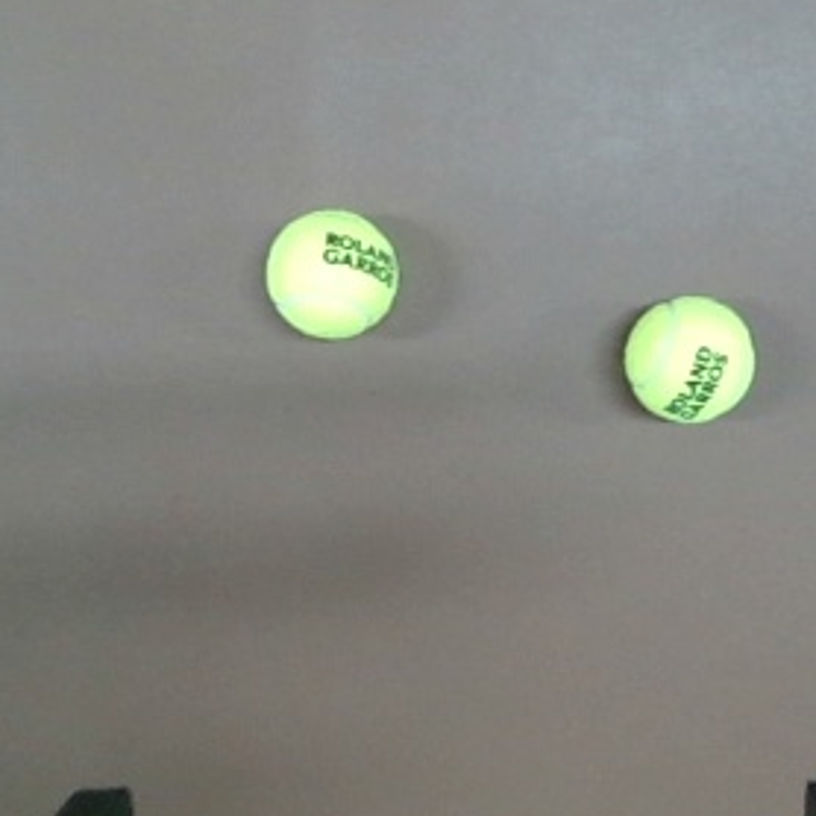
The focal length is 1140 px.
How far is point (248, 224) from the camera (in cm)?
63.2
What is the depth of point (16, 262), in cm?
63.1
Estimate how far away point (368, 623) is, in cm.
66.9
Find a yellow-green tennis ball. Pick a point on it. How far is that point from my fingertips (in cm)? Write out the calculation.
Where the fingertips would meet: at (471, 805), depth ≈ 16.4 cm
Yellow-green tennis ball: at (327, 262), depth ≈ 57.5 cm
Ahead = object depth - fingertip depth = 57.5 - 16.4 = 41.1 cm
Right of the fingertips ≈ -10.0 cm
Down from the fingertips ≈ -12.5 cm
Total distance = √(ahead² + right² + down²) = √(41.1² + (-10.0)² + (-12.5)²) = 44.1 cm
